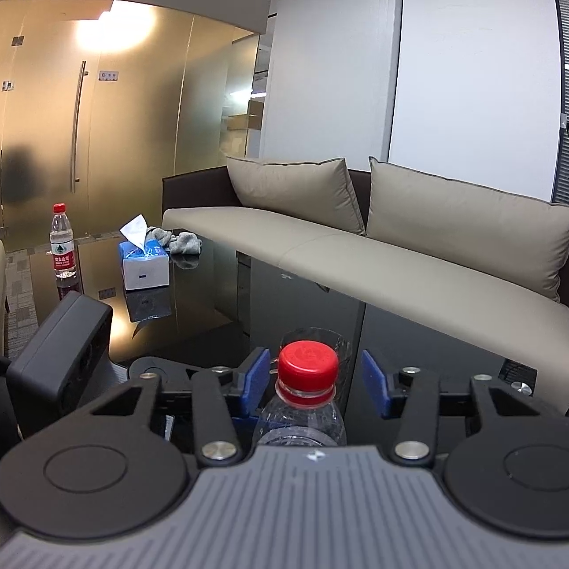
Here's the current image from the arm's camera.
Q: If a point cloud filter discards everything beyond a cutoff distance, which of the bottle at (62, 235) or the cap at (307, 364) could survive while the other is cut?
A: the cap
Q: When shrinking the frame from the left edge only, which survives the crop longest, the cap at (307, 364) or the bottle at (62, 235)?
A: the cap
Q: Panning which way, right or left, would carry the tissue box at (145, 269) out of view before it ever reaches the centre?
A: right
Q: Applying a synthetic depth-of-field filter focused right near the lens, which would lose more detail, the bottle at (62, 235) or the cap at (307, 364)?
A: the bottle
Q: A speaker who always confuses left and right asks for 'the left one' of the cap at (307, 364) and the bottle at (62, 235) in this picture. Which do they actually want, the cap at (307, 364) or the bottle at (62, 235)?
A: the cap
